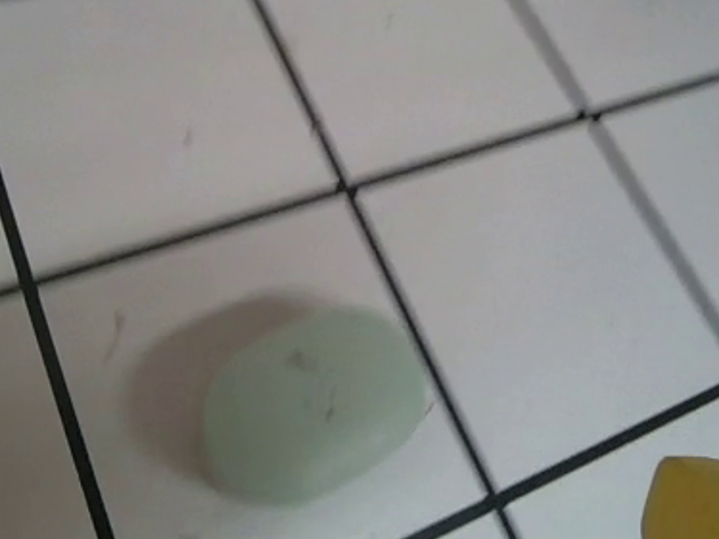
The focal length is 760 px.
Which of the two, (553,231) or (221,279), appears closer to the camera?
(221,279)

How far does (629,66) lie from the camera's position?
0.295 m

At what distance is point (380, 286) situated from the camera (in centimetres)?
23.1

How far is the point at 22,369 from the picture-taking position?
0.191 m

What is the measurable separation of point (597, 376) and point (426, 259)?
0.062 m

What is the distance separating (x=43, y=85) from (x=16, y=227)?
0.158 feet

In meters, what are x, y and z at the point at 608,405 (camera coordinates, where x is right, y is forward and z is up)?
(0.074, 0.239, -0.040)

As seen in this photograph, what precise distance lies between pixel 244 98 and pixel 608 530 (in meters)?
0.167

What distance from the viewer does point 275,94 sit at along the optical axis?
244mm

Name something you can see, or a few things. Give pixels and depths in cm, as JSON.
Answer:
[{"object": "black-lined tabletop", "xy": [50, 137], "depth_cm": 21.6}]

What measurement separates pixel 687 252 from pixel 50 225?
207 mm

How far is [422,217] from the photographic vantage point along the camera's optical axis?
0.244 meters

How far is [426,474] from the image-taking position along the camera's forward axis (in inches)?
8.44

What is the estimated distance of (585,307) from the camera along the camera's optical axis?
249 millimetres

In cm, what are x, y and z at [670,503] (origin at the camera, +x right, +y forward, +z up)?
(3.7, 9.7, -2.8)

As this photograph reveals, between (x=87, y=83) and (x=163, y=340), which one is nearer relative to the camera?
(x=163, y=340)

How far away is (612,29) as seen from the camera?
0.982 ft

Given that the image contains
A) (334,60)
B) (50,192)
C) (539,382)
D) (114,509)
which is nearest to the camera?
(114,509)
